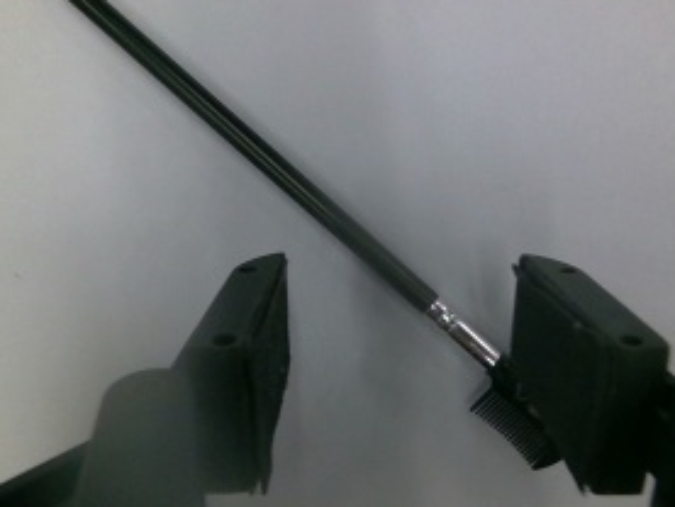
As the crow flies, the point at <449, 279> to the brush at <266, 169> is 5.0 cm.
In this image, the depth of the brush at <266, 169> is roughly 12.3 cm.
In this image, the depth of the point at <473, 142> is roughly 12.0 cm.
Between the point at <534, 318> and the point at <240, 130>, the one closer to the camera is the point at <534, 318>.
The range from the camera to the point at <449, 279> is 12.5 cm.
